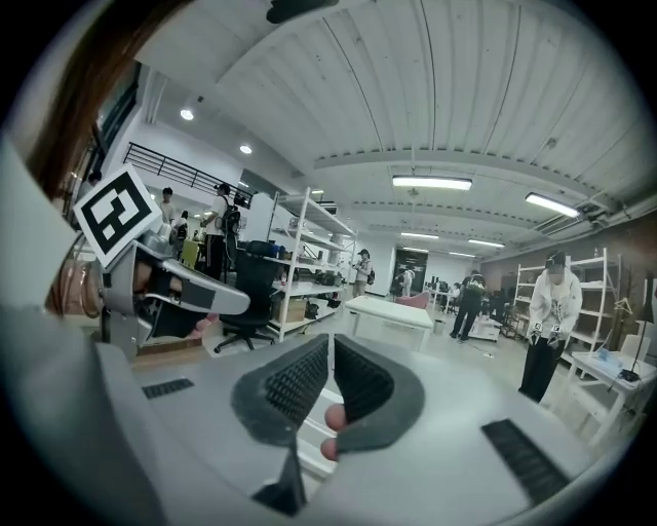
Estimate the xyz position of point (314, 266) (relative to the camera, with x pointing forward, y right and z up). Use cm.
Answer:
(222.8, -23.3, -13.5)

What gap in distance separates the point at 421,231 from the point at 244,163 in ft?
28.576

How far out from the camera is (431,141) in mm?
1565

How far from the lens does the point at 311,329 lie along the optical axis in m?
2.392

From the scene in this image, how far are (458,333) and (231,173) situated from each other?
1019.1cm

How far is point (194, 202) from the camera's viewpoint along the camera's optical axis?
529.1 centimetres

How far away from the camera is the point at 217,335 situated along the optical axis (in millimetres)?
1506

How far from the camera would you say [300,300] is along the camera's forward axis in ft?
6.999

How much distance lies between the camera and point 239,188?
22.668ft

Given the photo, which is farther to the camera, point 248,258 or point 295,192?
point 295,192

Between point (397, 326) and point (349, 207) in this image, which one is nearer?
point (397, 326)

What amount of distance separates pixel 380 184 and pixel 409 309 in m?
2.678

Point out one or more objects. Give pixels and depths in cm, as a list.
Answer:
- table (390, 311): 136.2 cm

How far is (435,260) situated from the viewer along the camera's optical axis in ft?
18.116

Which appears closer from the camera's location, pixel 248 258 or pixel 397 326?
pixel 248 258

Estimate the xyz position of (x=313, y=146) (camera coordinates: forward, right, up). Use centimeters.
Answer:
(224.4, -28.4, 185.5)

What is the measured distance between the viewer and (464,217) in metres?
2.940

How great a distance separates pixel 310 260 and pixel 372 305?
108.0cm
